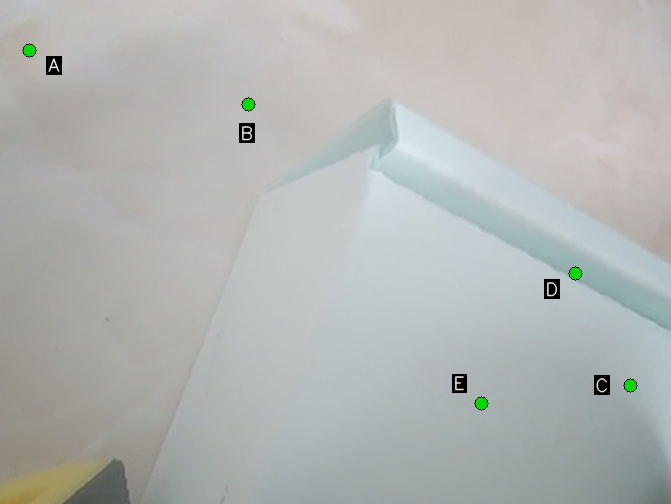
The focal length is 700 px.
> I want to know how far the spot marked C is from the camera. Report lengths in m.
Approx. 0.088 meters
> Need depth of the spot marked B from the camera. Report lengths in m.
Approx. 0.115 meters
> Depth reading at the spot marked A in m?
Approx. 0.102 meters
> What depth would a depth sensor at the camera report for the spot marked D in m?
Approx. 0.086 meters
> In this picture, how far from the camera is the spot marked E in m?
Approx. 0.079 meters
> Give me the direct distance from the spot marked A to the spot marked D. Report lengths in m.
Approx. 0.081 meters
